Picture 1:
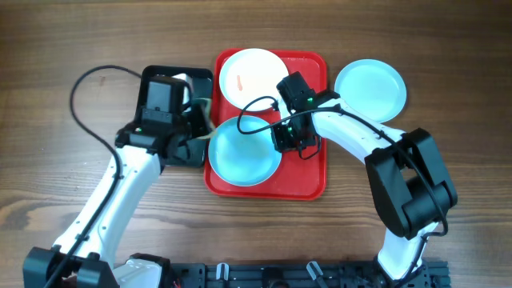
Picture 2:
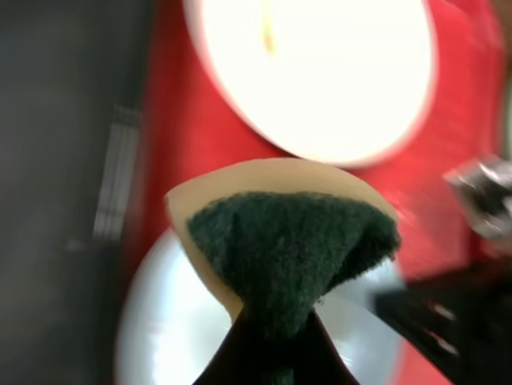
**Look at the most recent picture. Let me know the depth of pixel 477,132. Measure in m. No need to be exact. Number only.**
0.31

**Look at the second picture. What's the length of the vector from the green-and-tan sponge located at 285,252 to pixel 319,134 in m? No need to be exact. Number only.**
0.18

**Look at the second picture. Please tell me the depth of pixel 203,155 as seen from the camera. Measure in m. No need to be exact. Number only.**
0.21

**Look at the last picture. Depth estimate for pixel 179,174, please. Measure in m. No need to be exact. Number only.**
0.20

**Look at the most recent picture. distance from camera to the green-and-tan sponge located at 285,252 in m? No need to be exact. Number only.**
0.07

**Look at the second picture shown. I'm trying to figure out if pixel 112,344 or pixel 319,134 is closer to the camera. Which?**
pixel 112,344

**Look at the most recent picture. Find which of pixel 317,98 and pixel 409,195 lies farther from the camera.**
pixel 409,195

